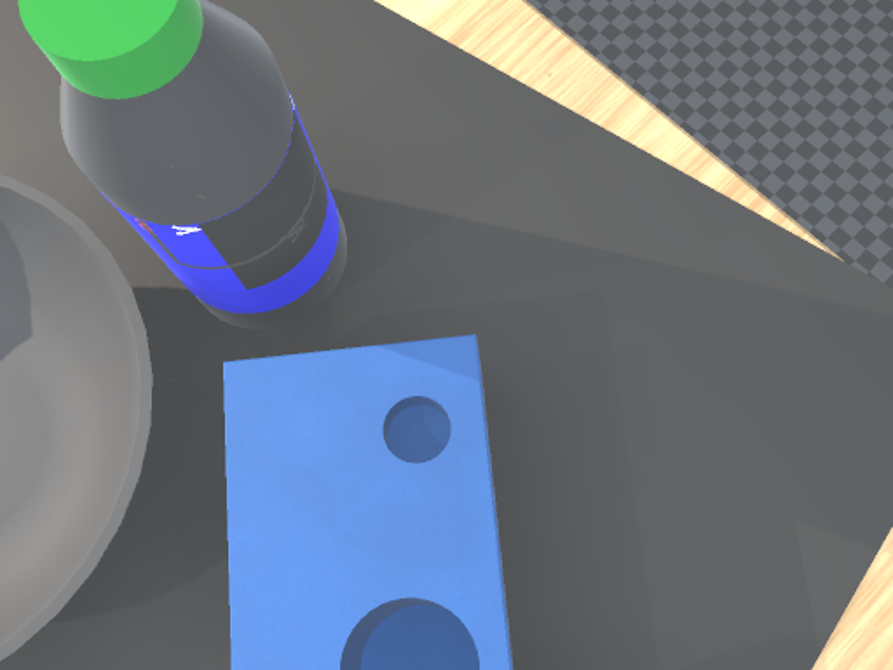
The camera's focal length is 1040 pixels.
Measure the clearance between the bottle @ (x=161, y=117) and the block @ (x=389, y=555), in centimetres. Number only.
2
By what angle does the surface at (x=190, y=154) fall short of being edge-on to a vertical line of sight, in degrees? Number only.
24
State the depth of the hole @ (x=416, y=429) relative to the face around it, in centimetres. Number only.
1
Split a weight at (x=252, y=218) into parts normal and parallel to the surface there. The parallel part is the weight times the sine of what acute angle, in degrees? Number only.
90
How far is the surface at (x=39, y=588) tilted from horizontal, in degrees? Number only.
48
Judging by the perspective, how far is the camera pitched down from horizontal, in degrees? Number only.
72
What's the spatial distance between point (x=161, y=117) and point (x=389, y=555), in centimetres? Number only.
11
